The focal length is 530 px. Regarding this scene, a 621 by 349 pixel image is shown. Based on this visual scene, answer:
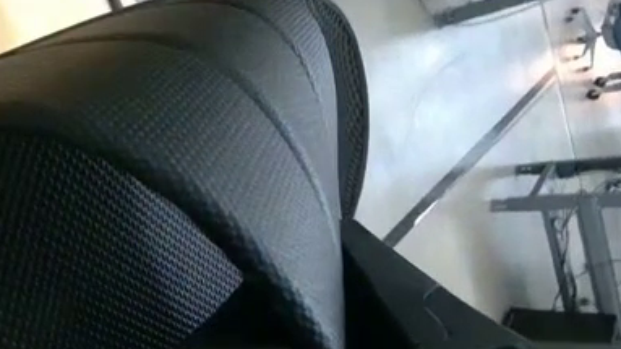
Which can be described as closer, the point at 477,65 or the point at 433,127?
the point at 433,127

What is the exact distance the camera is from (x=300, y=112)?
3.61 inches

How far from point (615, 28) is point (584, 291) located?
2.34 metres

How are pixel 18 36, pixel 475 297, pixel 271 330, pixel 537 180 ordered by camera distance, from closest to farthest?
1. pixel 271 330
2. pixel 18 36
3. pixel 475 297
4. pixel 537 180

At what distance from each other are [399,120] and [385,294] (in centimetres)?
252.0

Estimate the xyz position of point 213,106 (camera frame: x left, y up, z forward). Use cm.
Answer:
(1.4, 0.9, 7.2)

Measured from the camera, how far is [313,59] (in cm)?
11.7

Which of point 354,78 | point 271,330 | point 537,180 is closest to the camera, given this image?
point 271,330

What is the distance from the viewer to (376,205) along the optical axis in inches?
91.69

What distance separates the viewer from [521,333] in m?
3.31

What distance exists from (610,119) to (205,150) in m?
5.32

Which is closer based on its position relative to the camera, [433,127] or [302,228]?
[302,228]

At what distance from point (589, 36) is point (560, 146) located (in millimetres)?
1083

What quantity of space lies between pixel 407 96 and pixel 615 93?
10.088ft

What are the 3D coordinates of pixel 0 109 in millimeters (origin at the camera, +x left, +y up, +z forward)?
(36, 7, 58)

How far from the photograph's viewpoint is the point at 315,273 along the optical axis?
71 millimetres

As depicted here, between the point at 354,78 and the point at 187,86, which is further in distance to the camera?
the point at 354,78

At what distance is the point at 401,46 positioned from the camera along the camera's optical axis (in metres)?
2.62

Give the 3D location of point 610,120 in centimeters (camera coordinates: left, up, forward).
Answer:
(-258.9, 46.7, 467.5)

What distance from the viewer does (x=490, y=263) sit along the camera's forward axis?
334.7cm

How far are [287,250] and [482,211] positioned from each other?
342.0cm

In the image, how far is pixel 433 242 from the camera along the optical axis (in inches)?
108.36

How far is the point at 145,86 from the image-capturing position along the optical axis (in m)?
0.07
